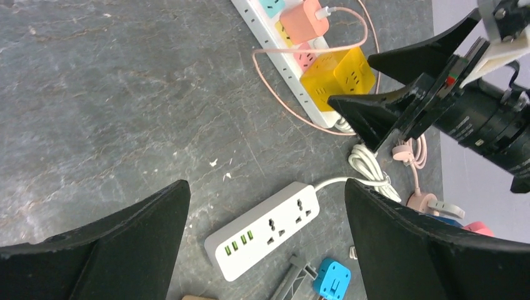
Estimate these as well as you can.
If the power strip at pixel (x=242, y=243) tows the yellow cube adapter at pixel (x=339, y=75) behind it, which way is the pair heading in the image, right or left?

Left.

If a line-scan sensor read this frame column by column starting from the left edge, which would it capture first, the power strip or the blue plug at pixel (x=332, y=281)?

The power strip.

